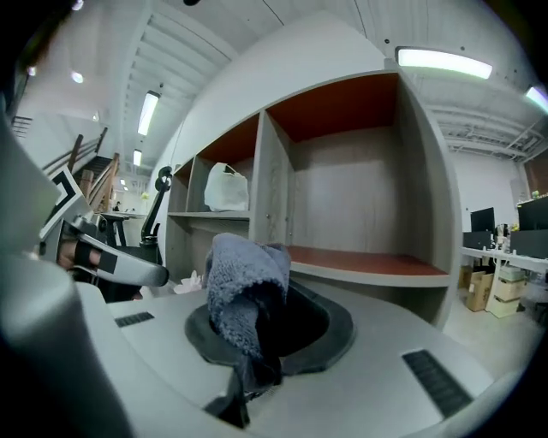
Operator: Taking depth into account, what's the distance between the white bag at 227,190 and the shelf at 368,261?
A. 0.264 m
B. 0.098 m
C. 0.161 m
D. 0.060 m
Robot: A
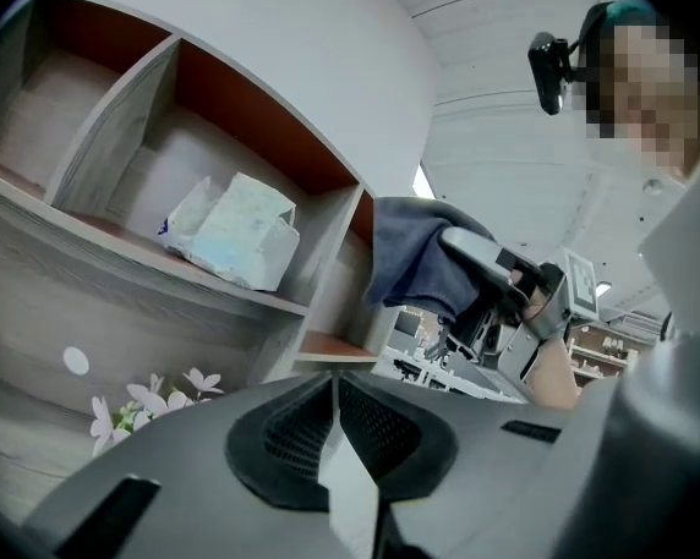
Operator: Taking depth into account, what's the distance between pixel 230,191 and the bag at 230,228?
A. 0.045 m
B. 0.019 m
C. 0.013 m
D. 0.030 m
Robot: A
